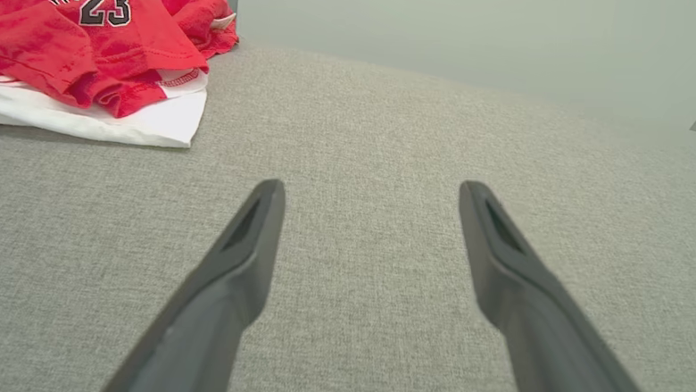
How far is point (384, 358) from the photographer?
0.200 meters

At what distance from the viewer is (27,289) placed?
18.8 cm

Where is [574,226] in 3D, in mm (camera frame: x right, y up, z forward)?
(152, -20, 290)

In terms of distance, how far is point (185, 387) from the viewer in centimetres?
6.4

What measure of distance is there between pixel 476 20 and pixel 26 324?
0.730m

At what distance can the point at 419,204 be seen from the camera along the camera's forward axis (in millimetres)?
272

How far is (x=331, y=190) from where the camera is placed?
264 millimetres

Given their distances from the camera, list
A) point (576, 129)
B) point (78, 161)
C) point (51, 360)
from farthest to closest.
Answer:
point (576, 129) > point (78, 161) > point (51, 360)

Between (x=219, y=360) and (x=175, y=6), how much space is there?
389 millimetres

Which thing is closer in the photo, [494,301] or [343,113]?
[494,301]

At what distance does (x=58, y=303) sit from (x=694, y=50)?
3.213 feet

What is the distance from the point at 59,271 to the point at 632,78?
2.993ft

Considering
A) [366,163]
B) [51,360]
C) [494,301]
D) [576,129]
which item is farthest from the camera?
[576,129]

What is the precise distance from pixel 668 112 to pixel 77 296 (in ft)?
3.282

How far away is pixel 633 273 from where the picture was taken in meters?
0.270

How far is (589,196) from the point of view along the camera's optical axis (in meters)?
0.323

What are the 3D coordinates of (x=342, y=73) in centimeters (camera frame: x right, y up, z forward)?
(-0.5, 11.7, 41.2)

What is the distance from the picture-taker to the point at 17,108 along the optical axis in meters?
0.238

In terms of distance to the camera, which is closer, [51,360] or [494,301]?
[494,301]

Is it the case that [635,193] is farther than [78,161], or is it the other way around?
[635,193]

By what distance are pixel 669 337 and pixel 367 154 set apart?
208 millimetres

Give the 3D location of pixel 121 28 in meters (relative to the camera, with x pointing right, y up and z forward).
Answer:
(-0.151, 0.112, 0.287)

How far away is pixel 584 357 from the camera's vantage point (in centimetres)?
6.3
